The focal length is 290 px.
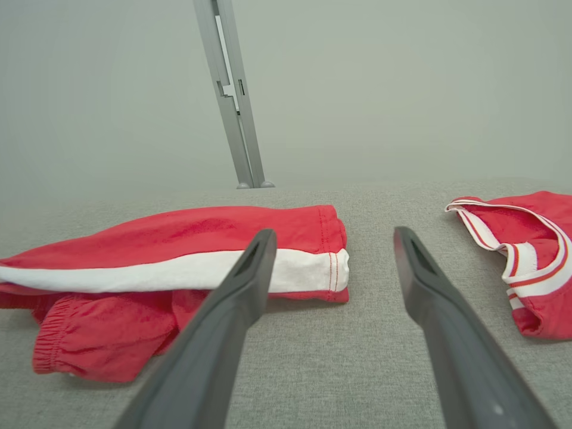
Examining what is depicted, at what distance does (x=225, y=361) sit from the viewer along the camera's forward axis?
69 mm

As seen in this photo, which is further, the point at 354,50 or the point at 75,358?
the point at 354,50

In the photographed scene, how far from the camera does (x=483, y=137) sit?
0.692m

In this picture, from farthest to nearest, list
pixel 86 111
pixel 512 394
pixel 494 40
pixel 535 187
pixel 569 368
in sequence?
pixel 86 111 > pixel 494 40 > pixel 535 187 > pixel 569 368 > pixel 512 394

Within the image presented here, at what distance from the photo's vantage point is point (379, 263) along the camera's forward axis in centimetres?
27.6

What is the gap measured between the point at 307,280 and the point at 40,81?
90.2 cm

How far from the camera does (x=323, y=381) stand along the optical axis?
19.4 centimetres

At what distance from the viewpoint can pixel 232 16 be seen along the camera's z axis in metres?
0.639

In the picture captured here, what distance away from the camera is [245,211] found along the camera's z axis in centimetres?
29.6

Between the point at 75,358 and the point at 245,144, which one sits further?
the point at 245,144

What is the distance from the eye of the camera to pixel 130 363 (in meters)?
0.210

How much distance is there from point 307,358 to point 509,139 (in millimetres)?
791

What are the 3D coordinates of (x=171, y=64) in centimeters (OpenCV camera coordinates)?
(-26.4, -34.8, 70.8)

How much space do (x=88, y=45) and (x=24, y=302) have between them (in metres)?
0.696

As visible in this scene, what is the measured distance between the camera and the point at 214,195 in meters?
0.481

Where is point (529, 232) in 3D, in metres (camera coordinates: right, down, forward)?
(0.230, 0.017, 0.250)

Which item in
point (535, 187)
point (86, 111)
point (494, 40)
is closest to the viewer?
point (535, 187)

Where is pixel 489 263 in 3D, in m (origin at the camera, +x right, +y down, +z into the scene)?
(0.191, 0.046, 0.255)

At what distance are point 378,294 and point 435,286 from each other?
0.180m

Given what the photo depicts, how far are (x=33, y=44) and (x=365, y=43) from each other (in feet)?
2.522

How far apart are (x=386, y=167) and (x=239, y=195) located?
18.34 inches

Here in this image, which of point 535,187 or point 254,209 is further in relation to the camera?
point 535,187

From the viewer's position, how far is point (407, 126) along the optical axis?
705 mm
